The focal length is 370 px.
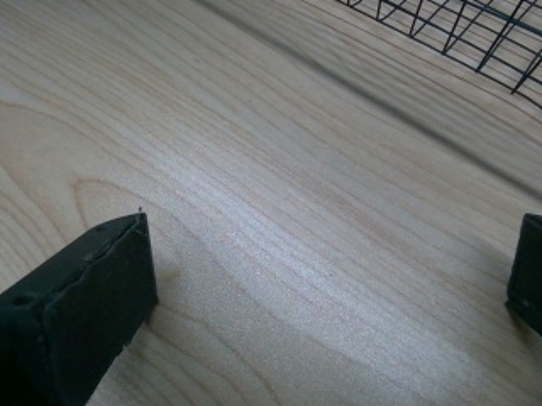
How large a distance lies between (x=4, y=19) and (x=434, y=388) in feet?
0.65

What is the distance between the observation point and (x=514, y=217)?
0.332 feet

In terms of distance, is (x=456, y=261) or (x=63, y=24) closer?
(x=456, y=261)

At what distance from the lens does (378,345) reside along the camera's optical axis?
0.09 metres

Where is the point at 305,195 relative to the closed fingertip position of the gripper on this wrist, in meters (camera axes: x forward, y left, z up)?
(-0.002, 0.007, 0.009)

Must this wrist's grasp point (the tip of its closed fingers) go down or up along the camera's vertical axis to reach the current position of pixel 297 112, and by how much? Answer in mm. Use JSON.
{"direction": "up", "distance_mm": 37}

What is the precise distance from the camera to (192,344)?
93mm

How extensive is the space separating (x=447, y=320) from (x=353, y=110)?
7.1 cm

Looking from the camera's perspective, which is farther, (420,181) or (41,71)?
(41,71)

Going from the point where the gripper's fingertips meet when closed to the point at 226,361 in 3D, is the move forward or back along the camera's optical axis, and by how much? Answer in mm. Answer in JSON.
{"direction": "back", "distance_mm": 21}

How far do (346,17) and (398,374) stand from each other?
0.13 m

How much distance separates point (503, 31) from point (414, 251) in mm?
91

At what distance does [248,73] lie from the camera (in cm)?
13.3

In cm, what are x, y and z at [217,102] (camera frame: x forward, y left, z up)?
(12.7, 1.8, 3.4)

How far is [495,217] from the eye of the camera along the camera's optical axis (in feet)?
0.33

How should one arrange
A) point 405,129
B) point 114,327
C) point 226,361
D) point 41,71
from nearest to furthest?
point 114,327
point 226,361
point 405,129
point 41,71

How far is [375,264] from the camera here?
98 millimetres

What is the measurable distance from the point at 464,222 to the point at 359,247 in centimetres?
3.2

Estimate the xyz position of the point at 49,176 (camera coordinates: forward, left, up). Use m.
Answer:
(0.119, 0.068, 0.008)

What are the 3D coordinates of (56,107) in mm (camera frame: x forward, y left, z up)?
(131, 73, 33)

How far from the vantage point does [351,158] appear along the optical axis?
114mm

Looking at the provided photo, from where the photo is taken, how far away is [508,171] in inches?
4.24

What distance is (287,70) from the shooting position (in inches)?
5.20

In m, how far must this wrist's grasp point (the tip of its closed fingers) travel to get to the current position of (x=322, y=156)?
0.02

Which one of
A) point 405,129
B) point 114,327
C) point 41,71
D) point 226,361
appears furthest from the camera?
point 41,71

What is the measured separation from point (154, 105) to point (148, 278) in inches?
2.73

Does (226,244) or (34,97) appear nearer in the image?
(226,244)
